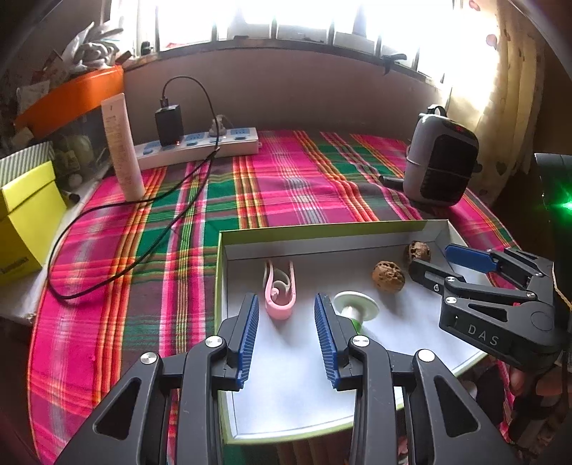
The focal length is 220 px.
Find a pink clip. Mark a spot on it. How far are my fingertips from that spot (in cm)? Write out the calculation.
Where the fingertips would meet: pixel (285, 300), depth ≈ 13.1 cm
Pink clip: pixel (281, 291), depth ≈ 15.8 cm
Forward = object depth − fingertip depth = 15.8 − 13.1 = 2.7 cm
Right of the fingertips ≈ -0.3 cm
Down from the fingertips ≈ 0.0 cm
Total distance = √(forward² + right² + down²) = √(2.7² + (-0.3)² + 0.0²) = 2.7 cm
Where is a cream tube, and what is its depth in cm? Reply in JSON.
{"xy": [116, 117], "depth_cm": 16.6}
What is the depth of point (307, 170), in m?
0.314
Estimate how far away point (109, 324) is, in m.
0.134
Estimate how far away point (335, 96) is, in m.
0.452
